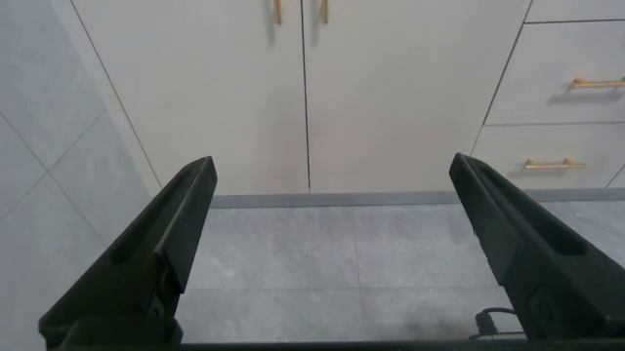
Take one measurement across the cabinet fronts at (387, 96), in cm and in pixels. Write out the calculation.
Actual size: about 41.6 cm
Edge pixels: (308, 96), (492, 96)
Apparent size = 492 - 308 = 184 px
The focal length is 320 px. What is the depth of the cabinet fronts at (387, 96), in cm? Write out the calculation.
Depth = focal length * actual size / apparent size = 320 * 41.6 / 184 = 72.3 cm
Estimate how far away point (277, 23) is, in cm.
58.6
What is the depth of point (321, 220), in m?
1.005
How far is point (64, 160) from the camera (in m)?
0.594
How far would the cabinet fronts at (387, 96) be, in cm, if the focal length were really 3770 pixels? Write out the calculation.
Depth = focal length * actual size / apparent size = 3770 * 41.6 / 184 = 852.3 cm
